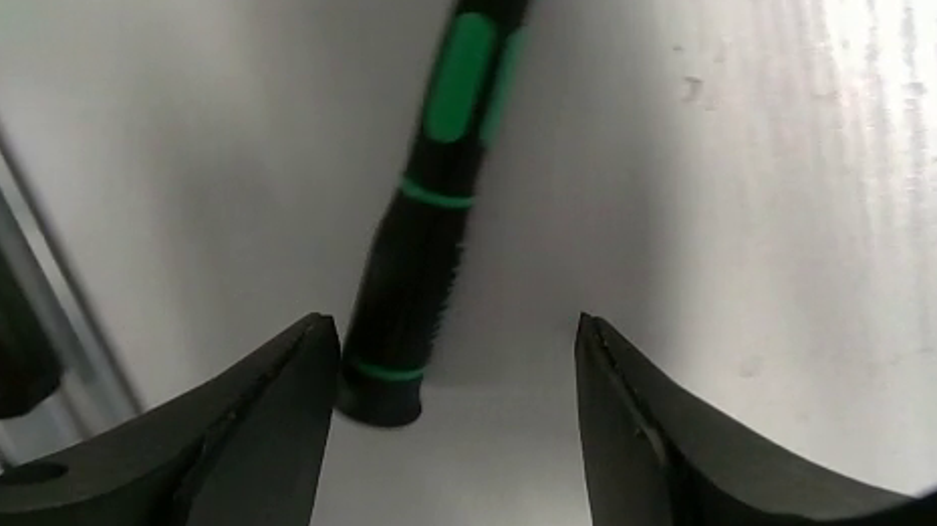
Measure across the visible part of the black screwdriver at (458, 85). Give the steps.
Actual size: about 1.3 cm
Opposite edges: (430, 77), (504, 98)
Apparent size = sqrt((504 - 430)^2 + (98 - 77)^2) = 77 px
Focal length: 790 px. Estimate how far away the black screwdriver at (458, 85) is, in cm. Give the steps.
Depth = focal length * actual size / apparent size = 790 * 1.3 / 77 = 13.3 cm
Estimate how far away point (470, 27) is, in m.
0.12
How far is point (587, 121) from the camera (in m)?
0.13
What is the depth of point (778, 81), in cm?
12.5
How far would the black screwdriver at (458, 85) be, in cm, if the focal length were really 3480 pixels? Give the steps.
Depth = focal length * actual size / apparent size = 3480 * 1.3 / 77 = 58.8 cm
